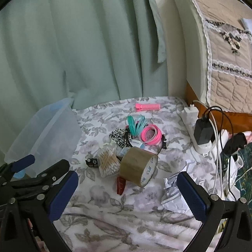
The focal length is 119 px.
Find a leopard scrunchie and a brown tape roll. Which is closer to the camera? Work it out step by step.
Leopard scrunchie: at (119, 137), depth ~ 37.7 cm
Brown tape roll: at (138, 167), depth ~ 23.7 cm
Compare the depths: 23.7 < 37.7
Closer: brown tape roll
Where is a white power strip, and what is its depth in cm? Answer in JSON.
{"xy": [202, 149], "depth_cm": 28.3}
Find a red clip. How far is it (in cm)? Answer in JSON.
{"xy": [120, 184], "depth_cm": 27.3}
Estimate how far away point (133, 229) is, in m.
0.162
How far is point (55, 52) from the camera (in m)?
0.392
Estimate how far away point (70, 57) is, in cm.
40.7
